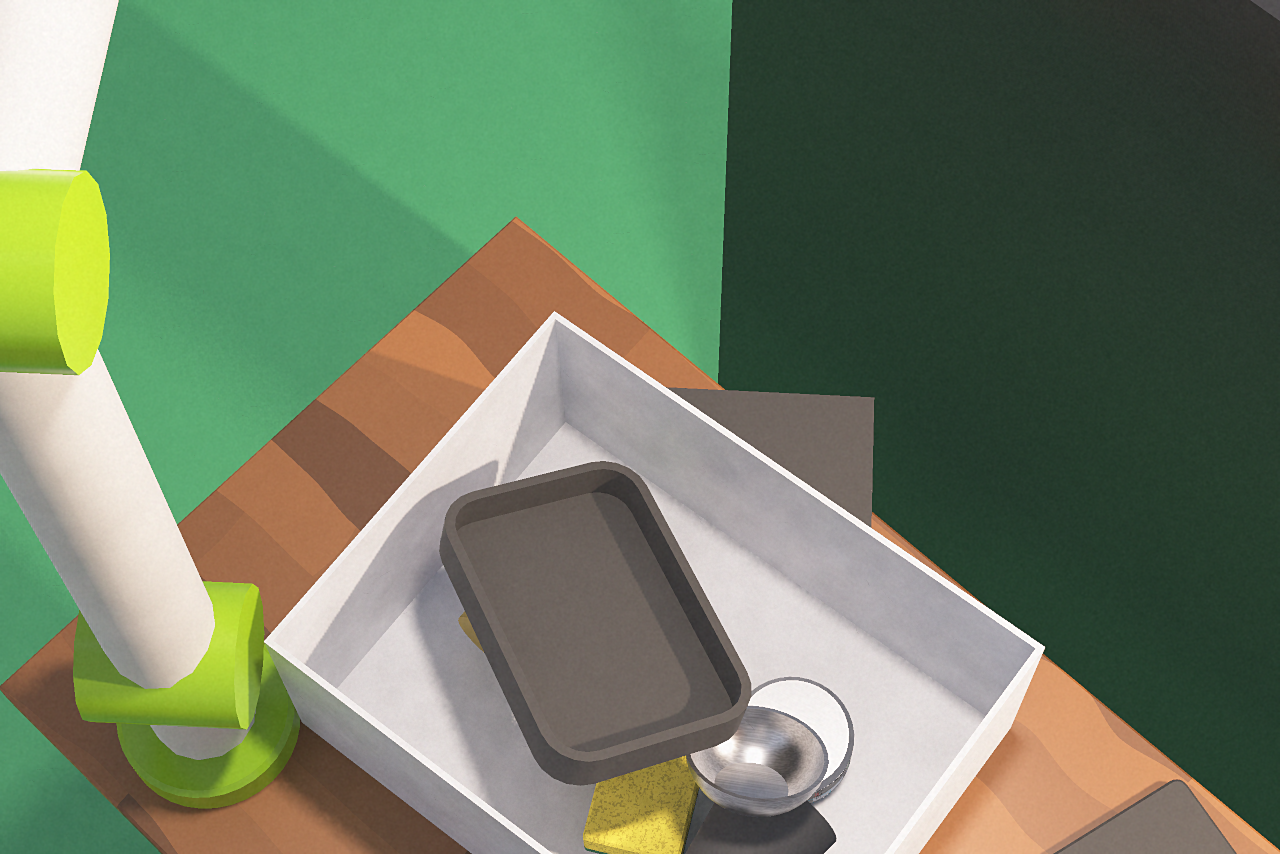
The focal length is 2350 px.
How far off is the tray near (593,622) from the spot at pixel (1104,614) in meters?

0.83 m

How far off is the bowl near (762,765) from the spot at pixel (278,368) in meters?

1.36 m

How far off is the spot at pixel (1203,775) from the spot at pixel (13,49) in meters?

1.59 m

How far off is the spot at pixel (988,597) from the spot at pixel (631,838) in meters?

0.92 m

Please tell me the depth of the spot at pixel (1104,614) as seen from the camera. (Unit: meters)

2.24 m

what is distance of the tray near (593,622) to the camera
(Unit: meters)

1.56 m

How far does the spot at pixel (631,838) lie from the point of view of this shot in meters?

1.59 m

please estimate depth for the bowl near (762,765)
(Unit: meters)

1.55 m

